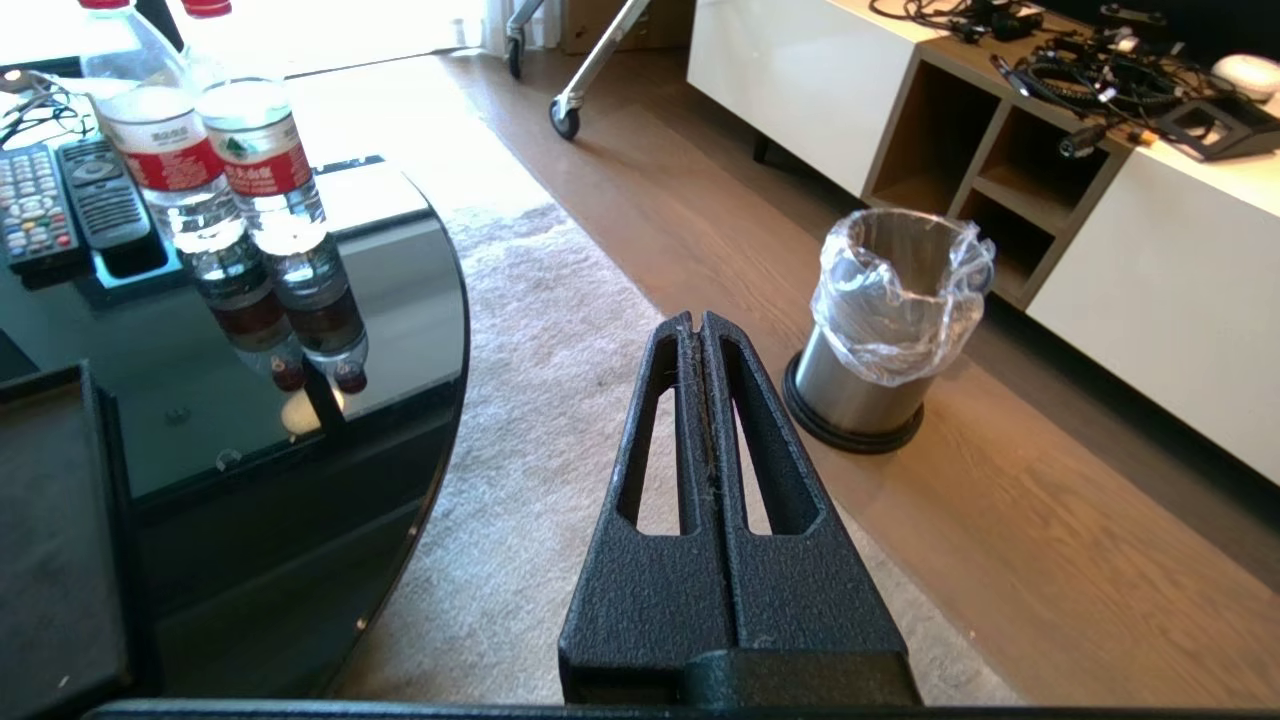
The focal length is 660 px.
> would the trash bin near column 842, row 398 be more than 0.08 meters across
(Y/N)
Y
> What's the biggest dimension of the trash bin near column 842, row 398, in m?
approx. 0.363 meters
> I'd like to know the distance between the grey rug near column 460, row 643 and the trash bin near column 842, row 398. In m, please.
approx. 0.627 meters
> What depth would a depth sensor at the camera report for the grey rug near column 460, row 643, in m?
approx. 0.789 meters
